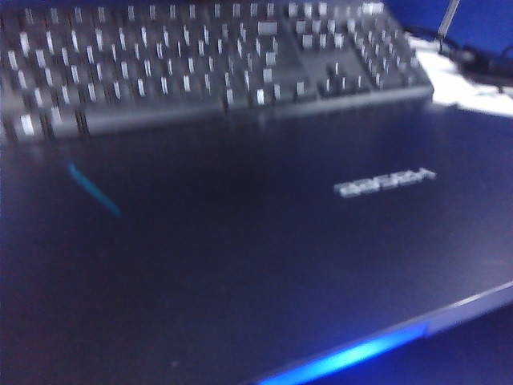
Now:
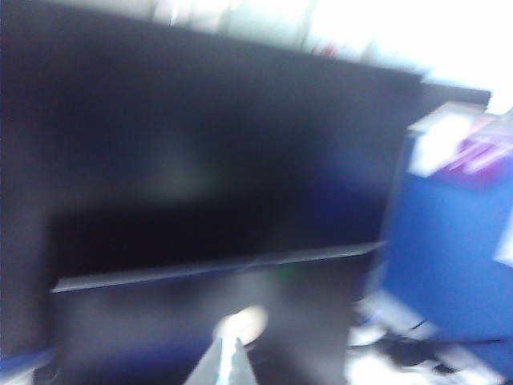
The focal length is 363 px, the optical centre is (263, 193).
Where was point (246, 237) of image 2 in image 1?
out of view
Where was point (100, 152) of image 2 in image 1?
out of view
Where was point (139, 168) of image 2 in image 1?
out of view
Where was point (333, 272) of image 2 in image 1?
out of view
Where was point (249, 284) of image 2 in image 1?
out of view
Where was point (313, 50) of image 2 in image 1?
out of view
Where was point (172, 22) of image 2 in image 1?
out of view
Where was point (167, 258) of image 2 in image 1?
out of view
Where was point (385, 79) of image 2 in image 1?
out of view
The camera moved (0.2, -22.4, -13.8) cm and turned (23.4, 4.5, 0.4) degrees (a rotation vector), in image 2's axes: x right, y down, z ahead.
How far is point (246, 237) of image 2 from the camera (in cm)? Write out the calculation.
Same point in image 1: out of view, so can't triangulate
Depth by eye ≈ 49.7 cm
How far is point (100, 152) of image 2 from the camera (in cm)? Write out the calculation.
Same point in image 1: out of view, so can't triangulate
Depth by eye ≈ 36.4 cm
